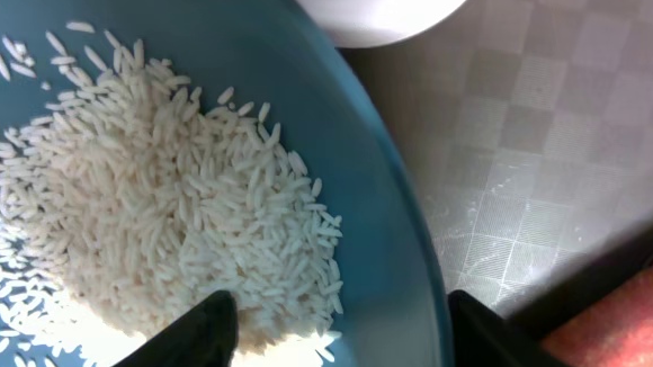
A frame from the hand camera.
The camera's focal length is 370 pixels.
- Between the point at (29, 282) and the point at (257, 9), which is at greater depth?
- The point at (29, 282) is the more distant one.
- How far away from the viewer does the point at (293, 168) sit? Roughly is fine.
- Roughly 92 millimetres.
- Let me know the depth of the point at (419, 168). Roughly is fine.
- The depth is 101 millimetres.
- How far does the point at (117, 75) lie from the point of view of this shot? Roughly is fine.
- 92 millimetres.
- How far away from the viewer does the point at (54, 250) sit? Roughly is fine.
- 105 millimetres, roughly.
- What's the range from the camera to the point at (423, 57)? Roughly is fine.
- I'd say 94 millimetres.
